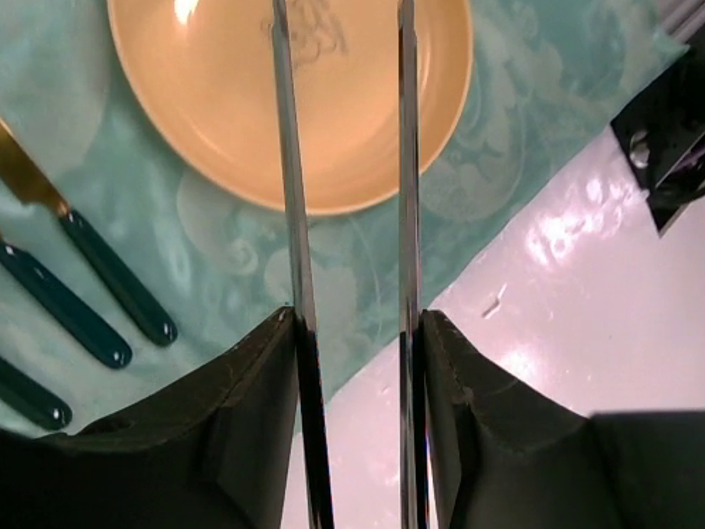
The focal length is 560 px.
Check whether the distance from the camera to the spot at pixel column 366, row 186 exceeds 20 cm.
yes
Let me know the depth of the spot at pixel column 97, row 234. Roughly is fine.
28 cm
How far off is the spot at pixel column 234, row 219 from whoever took this picture? Roughly is fine.
30 cm
So which is further, the spot at pixel column 494, row 107 or the spot at pixel column 237, row 70?
the spot at pixel column 494, row 107
How far off is the spot at pixel column 237, row 70 from the spot at pixel column 366, row 186? Roughly is fine.
9 cm
What's the depth of the spot at pixel column 464, row 210 in this frame? Roughly is fine.
36 cm
What's the 3D distance the spot at pixel column 234, row 219 to the spot at pixel column 464, row 210? Roughly is fine.
15 cm
